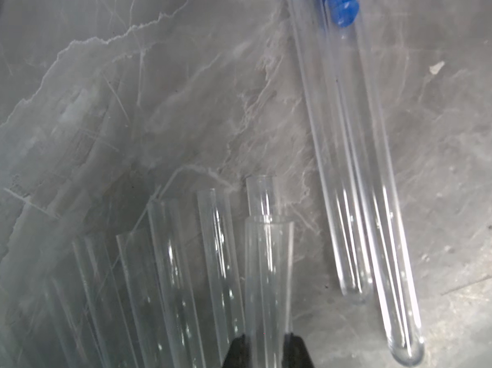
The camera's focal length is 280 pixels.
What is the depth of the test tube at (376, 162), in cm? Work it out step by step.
Physical size ≈ 1.6 cm
Opposite edges: (354, 167), (391, 160)
Apparent size = √((391 − 354)² + (167 − 160)²) = 38 px
Distance = focal length × physical size ÷ apparent size = 280 × 1.6 ÷ 38 = 11.8 cm
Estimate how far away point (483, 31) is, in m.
0.11
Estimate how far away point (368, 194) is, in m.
0.13
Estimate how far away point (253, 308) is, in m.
0.14
